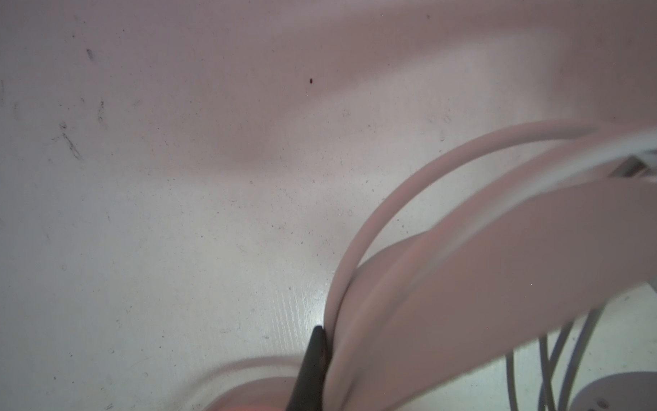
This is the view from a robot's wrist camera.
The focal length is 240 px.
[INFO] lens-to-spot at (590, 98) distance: 144 mm
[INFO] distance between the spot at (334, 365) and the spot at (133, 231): 164 mm
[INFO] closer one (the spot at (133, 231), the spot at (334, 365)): the spot at (334, 365)
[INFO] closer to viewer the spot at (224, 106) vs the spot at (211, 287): the spot at (224, 106)
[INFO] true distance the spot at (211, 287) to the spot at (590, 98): 265 mm
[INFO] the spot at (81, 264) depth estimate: 165 mm
